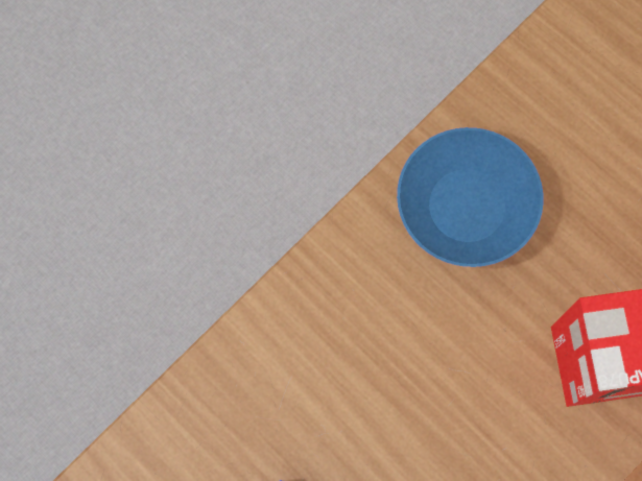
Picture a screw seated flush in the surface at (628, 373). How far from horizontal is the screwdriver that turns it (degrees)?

90 degrees

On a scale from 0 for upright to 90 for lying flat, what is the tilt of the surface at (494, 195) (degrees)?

90 degrees

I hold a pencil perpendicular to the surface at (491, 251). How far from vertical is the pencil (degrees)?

46 degrees

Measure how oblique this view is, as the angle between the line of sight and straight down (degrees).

15 degrees

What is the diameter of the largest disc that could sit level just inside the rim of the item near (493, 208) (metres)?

0.087 meters

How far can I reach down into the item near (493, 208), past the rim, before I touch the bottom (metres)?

0.020 meters

